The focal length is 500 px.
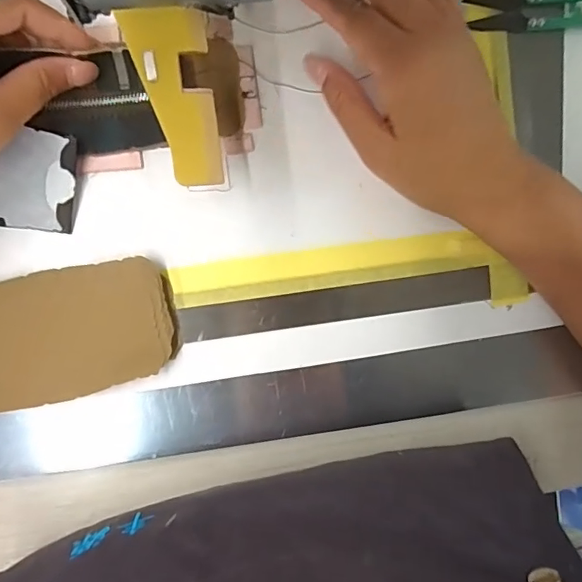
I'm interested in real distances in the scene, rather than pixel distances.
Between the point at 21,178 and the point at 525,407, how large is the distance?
341 mm

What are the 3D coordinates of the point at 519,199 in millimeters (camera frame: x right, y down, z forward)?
(122, -49, 255)

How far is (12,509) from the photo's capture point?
313 mm

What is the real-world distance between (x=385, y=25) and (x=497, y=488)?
0.744ft

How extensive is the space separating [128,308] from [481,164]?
0.207 meters

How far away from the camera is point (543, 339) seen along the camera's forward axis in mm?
361

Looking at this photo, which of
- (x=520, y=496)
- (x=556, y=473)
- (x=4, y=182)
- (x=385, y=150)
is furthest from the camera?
(x=556, y=473)

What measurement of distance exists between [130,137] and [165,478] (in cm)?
20.2

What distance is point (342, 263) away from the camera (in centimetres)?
30.3

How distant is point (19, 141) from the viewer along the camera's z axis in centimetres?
28.2

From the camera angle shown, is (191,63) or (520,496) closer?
(520,496)

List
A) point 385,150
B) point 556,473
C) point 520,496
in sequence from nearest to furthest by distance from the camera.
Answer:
point 520,496 < point 385,150 < point 556,473

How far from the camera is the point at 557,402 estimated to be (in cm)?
32.5

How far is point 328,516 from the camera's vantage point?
0.228 meters

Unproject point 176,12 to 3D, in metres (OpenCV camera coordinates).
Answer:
(-0.057, -0.142, 0.262)

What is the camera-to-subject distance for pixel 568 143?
0.301 m

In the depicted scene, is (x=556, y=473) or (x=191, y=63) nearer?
(x=191, y=63)

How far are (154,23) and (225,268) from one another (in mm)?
133

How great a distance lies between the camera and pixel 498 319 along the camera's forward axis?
30.6cm

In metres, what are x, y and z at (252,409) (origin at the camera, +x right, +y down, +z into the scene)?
(-0.023, 0.073, 0.308)

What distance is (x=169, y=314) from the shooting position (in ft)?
0.965

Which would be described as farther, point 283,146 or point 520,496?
point 283,146

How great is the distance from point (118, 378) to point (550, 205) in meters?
0.257
